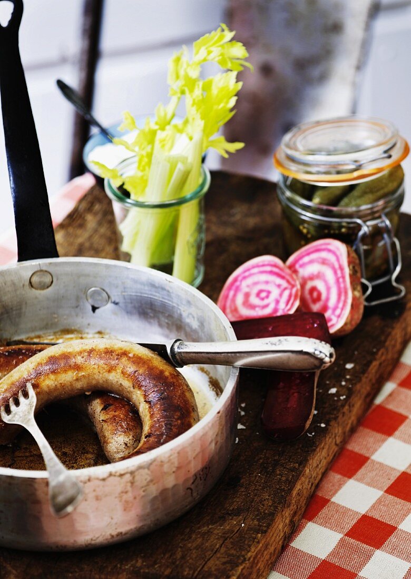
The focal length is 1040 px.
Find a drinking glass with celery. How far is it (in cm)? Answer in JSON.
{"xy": [178, 156], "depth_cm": 69.7}
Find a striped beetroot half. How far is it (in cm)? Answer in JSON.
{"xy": [329, 283], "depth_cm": 70.4}
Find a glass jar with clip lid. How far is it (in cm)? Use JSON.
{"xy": [345, 193], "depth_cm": 72.9}
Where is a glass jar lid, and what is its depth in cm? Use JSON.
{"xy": [340, 150], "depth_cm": 74.8}
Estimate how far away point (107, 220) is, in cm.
82.6
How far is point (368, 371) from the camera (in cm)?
68.2
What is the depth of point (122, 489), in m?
0.532
